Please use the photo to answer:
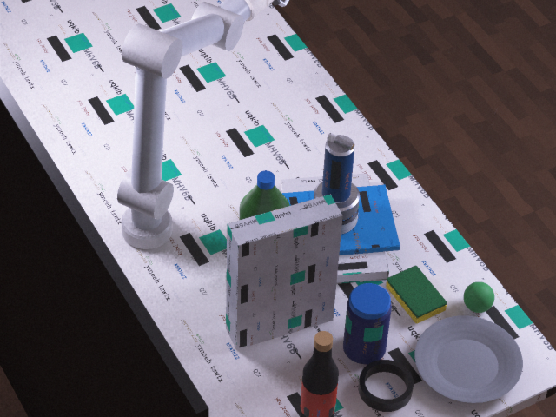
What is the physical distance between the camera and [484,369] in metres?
2.89

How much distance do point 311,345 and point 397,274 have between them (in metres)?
0.22

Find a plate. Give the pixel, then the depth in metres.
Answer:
[468,359], 2.905 metres

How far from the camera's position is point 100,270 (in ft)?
8.31

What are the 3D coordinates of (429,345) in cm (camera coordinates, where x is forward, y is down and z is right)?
(291.2, 24.4, 27.1)

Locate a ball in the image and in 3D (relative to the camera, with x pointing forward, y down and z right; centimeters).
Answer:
[479,297], at (294.1, 16.1, 36.3)

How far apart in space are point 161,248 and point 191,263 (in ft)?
0.23

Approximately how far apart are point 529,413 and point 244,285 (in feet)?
3.65

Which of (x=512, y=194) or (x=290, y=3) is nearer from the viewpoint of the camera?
(x=512, y=194)

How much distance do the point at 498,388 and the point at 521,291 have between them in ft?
3.44

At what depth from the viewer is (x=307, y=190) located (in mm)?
3135

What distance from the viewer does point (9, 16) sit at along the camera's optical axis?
348.0 cm

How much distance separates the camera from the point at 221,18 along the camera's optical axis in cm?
306.6

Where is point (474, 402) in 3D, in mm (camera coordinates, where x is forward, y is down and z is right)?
(2823, 336, 341)

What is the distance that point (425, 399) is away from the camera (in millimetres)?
2849

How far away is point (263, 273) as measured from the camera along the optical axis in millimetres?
2774

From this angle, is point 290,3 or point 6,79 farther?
point 290,3

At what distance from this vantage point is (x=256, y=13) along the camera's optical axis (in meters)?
3.14

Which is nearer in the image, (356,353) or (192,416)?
(192,416)
